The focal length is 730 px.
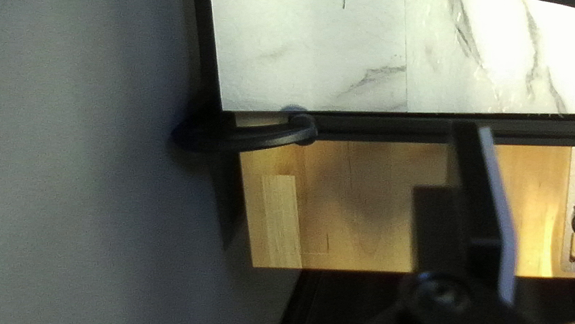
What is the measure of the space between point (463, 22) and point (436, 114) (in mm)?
79

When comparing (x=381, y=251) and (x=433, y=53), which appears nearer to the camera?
(x=433, y=53)

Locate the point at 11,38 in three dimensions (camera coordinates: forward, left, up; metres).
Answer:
(0.420, 0.144, 0.065)

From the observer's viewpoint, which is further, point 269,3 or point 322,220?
point 322,220

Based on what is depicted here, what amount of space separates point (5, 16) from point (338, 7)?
0.845 feet

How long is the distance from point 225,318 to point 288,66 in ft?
0.920

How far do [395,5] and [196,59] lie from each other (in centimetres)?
17.5

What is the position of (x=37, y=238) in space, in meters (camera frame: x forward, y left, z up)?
(0.449, 0.140, -0.044)

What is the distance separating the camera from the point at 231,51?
625 millimetres

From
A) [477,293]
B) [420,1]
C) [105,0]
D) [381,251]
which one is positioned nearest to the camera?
[477,293]

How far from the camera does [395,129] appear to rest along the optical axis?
61.2cm

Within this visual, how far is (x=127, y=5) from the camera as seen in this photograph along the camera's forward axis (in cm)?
53.7

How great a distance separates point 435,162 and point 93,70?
28.7 centimetres

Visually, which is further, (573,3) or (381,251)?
(381,251)

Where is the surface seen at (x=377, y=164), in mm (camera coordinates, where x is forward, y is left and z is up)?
(645, -78, -2)

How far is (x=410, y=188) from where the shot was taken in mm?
649

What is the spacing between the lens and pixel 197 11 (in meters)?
0.614

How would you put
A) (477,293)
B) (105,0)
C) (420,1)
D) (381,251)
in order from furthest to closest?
(381,251)
(420,1)
(105,0)
(477,293)

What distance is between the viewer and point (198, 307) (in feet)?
2.271

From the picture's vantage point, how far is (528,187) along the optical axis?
61.7cm

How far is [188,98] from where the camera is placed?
647 mm

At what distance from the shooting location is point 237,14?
2.000 feet

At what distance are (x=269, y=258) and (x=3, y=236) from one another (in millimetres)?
324
